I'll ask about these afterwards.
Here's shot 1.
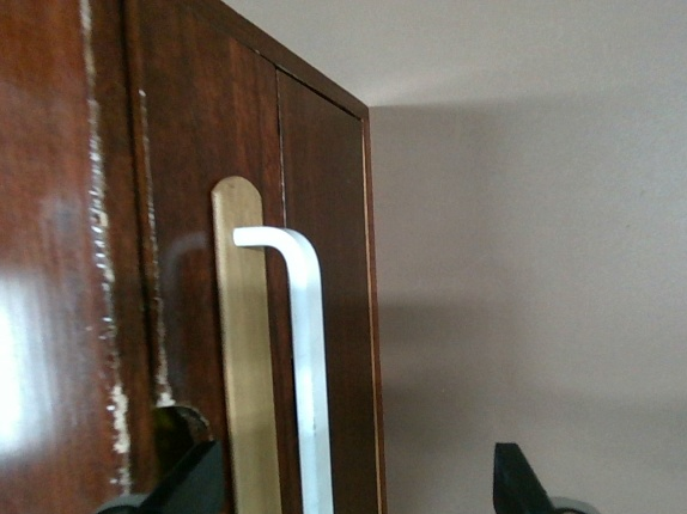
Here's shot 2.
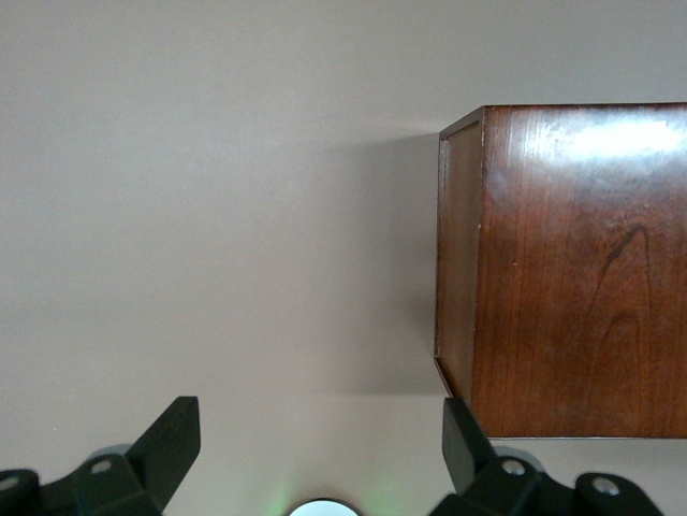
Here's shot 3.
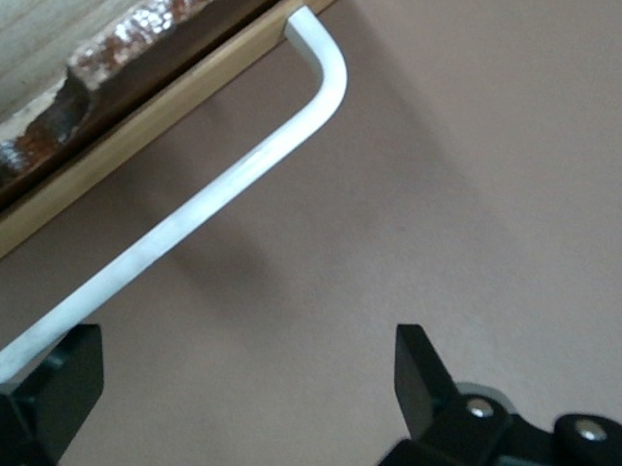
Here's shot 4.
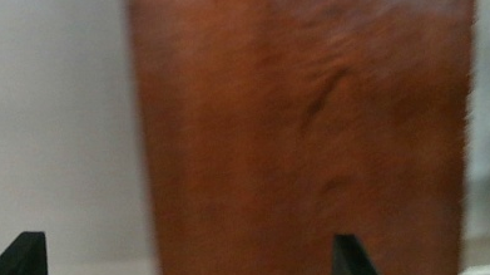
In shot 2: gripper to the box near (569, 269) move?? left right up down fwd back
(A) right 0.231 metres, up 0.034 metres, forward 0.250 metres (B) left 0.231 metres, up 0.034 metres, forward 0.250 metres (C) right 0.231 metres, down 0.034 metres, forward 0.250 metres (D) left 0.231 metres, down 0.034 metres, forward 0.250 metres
A
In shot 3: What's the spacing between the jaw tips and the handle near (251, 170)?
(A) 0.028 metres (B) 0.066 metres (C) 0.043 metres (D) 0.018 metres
B
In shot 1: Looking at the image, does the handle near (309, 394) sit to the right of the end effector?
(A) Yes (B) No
B
